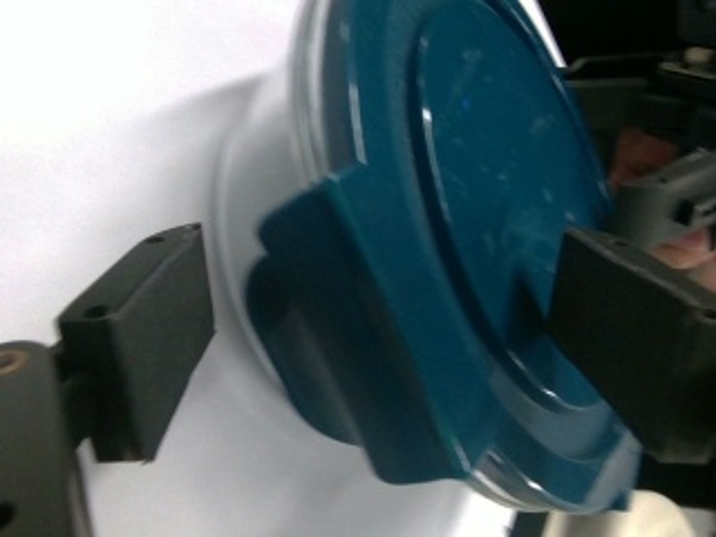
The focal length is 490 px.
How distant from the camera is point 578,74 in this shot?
0.219m

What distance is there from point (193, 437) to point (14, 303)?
0.048 meters

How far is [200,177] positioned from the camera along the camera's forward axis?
132 millimetres

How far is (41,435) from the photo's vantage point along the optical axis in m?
0.053

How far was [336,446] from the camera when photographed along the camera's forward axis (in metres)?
0.144

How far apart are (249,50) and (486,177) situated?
9.8 cm

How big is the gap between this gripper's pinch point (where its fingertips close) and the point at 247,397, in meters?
0.047

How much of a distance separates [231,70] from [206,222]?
0.054 metres

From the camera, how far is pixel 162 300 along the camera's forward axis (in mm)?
82

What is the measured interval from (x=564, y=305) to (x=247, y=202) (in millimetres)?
88

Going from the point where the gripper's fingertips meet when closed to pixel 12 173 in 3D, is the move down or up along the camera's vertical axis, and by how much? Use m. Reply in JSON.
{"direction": "up", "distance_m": 0.026}

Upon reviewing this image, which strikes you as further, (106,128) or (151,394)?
(106,128)

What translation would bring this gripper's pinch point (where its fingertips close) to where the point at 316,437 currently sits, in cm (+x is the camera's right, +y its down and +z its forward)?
(-2.0, 4.2, 2.6)

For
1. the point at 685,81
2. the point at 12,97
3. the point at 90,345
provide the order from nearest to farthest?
the point at 90,345 → the point at 12,97 → the point at 685,81

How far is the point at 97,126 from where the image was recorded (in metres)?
0.114

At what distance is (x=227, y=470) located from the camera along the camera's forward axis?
11.6 centimetres

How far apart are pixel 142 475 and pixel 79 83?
0.091 meters

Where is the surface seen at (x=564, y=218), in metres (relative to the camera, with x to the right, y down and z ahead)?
(0.058, -0.014, 0.137)

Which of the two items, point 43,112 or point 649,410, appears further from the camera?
point 43,112

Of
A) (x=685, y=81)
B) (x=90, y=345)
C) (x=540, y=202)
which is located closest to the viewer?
(x=90, y=345)

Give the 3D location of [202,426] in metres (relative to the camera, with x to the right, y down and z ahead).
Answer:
(-0.037, 0.037, 0.114)

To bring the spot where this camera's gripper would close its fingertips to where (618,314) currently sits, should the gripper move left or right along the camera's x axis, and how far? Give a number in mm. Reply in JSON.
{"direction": "right", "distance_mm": 36}

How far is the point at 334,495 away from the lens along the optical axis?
0.453 feet

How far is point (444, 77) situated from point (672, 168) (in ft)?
0.295

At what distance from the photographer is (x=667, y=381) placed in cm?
7.2

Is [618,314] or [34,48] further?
[34,48]

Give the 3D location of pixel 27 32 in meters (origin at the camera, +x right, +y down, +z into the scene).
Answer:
(-0.075, -0.053, 0.107)
